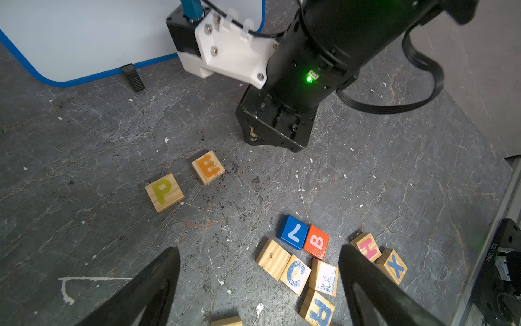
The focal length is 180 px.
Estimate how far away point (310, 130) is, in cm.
16.3
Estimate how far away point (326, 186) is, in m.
0.275
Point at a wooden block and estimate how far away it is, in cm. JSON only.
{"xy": [163, 190], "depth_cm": 20.0}
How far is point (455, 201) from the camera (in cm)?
33.9
